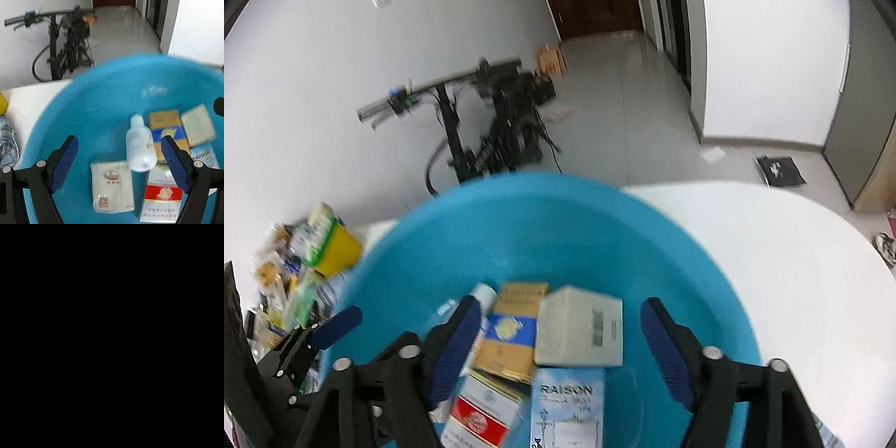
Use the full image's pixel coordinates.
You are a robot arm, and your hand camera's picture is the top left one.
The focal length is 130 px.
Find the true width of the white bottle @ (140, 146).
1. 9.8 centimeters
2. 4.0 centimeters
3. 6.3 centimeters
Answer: 2
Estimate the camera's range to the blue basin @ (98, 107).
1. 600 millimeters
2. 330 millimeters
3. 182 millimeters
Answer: 3
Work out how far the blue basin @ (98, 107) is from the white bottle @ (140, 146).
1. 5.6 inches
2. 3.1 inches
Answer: 2
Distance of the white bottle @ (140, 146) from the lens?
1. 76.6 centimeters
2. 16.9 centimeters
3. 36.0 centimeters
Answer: 2
